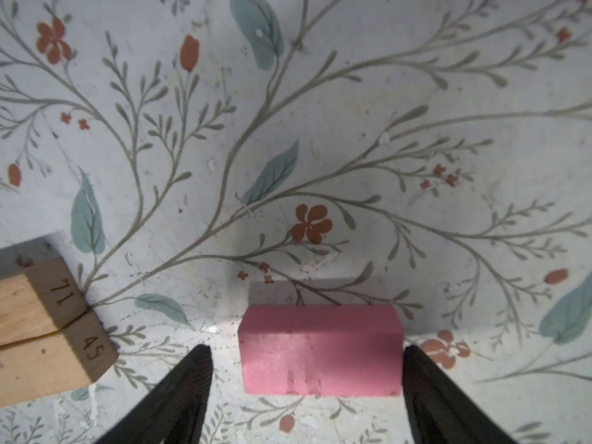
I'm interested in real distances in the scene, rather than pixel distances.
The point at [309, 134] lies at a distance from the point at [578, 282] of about 4.5 in.
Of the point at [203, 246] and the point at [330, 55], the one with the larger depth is the point at [203, 246].
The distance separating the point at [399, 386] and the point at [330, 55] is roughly 4.4 in.
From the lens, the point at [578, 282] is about 3.5 in away.
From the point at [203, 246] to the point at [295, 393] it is 2.5 in.
